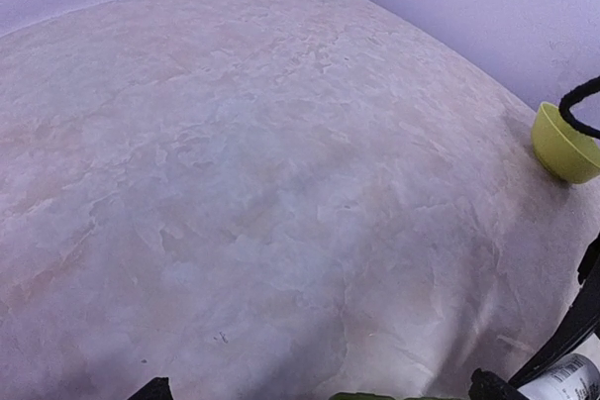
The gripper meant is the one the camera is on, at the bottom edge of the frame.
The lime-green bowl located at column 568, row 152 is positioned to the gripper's right.
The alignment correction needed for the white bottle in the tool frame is 104 mm to the right and 23 mm down.
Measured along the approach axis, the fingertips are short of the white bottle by 5 mm.
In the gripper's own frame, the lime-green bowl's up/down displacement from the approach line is 25 mm up.
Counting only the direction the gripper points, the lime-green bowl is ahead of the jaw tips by 237 mm.
